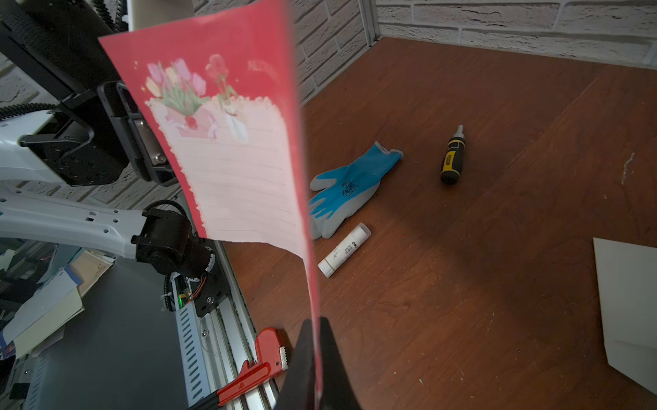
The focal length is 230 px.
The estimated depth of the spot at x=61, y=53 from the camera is 169 millimetres.
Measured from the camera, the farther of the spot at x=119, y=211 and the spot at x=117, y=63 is the spot at x=119, y=211.
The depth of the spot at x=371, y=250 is 369 millimetres.
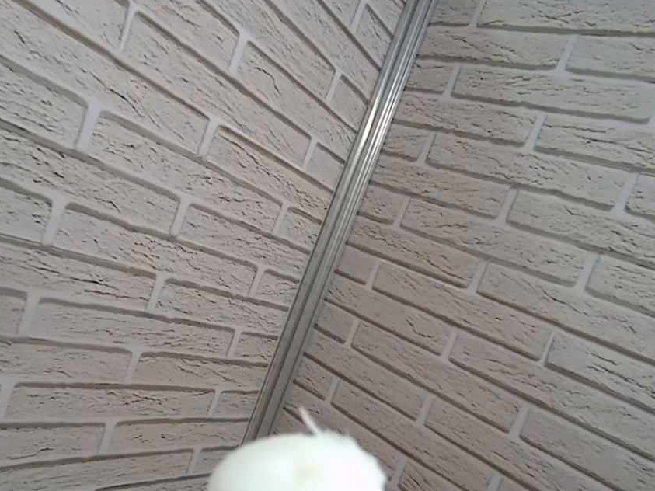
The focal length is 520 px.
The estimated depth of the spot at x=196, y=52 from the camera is 591 millimetres.
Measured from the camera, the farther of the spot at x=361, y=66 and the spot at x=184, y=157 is the spot at x=361, y=66.
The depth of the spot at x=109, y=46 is 518 millimetres.
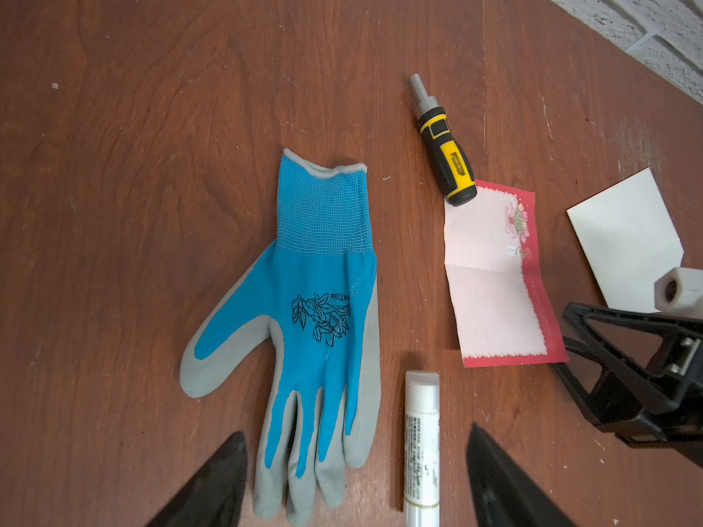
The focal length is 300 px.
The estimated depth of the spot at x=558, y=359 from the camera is 273 millimetres.
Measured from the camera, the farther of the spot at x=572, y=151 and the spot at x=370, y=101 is the spot at x=572, y=151.
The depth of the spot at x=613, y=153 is 405 millimetres.
